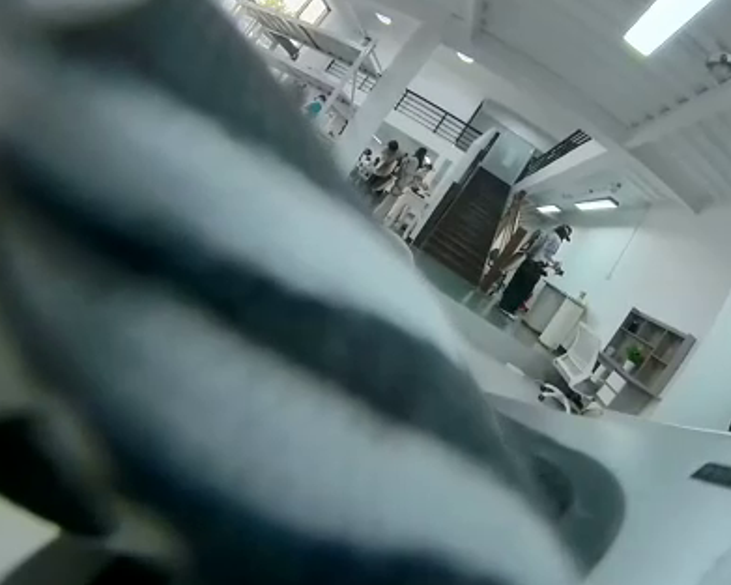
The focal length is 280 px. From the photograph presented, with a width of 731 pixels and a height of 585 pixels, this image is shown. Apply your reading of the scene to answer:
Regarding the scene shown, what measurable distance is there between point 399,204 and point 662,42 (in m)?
4.278

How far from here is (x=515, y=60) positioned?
6.328 feet

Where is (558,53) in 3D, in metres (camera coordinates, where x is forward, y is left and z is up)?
(1.553, -1.611, 2.124)

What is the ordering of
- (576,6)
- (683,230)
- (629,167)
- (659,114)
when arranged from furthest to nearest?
(629,167), (683,230), (659,114), (576,6)

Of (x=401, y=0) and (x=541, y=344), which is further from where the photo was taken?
(x=541, y=344)

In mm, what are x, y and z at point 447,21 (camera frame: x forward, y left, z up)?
(1995, -684, 2751)

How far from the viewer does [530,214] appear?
5714 mm

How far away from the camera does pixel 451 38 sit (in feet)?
6.843

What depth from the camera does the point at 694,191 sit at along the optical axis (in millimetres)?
1576

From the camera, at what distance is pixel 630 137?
166.9 cm

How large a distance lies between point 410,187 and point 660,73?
3.944 metres

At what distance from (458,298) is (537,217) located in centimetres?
435.5

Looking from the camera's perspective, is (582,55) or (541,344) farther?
(541,344)

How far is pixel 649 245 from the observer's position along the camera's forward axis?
234.8 centimetres

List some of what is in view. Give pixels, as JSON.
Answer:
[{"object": "blurred cushion", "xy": [214, 331]}]

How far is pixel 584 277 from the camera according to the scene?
3500mm

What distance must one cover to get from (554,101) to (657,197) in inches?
83.76

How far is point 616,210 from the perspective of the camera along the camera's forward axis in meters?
3.303
